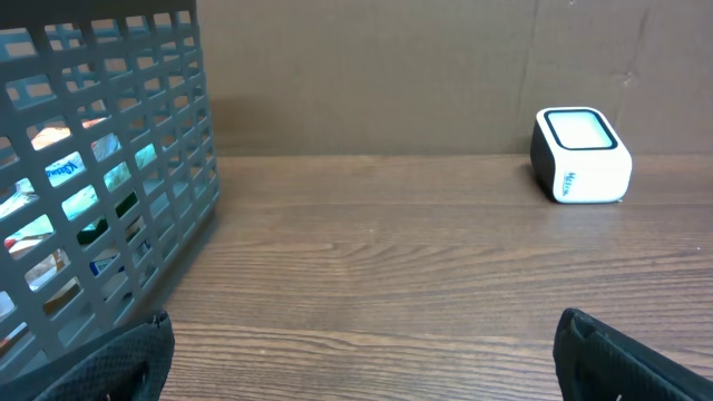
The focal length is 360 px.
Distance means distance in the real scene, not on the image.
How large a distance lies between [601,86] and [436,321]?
1.513 feet

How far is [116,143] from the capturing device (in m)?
0.257

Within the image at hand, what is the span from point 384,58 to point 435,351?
43.4 cm

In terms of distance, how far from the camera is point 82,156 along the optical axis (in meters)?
0.220

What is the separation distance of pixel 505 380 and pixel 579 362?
0.210 metres

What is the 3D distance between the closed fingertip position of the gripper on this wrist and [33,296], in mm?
198

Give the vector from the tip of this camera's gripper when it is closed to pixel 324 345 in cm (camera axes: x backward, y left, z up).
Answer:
(-19.6, 2.6, -8.3)

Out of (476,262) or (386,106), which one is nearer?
(476,262)

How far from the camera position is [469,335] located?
29.2cm

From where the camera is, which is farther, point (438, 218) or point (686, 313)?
point (438, 218)

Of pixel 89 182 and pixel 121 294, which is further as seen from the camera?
pixel 121 294

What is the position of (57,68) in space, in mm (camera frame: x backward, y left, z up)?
(-200, 168, 74)

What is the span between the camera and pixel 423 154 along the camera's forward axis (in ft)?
2.017

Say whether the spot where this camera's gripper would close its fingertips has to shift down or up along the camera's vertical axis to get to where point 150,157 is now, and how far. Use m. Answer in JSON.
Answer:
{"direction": "up", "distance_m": 0.070}

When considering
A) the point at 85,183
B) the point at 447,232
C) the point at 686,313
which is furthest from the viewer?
the point at 447,232

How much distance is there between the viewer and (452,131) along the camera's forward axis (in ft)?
1.961

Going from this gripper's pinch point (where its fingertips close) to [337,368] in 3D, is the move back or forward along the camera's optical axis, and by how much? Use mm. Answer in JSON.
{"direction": "forward", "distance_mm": 178}

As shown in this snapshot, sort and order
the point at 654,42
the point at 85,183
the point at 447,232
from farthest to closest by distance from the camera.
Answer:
the point at 654,42 > the point at 447,232 > the point at 85,183

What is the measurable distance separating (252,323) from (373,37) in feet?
1.430

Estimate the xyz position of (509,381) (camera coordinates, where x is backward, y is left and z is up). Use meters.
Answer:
(-0.256, -0.108, -0.128)

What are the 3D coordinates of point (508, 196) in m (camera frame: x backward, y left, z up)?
(-0.477, -0.199, 0.007)

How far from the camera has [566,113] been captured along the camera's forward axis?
0.486 meters

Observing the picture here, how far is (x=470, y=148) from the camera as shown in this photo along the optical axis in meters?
0.608

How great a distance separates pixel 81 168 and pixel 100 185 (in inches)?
0.90

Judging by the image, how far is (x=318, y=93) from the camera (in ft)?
1.954

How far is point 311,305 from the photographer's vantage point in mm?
330

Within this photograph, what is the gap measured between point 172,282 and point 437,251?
26.9 cm
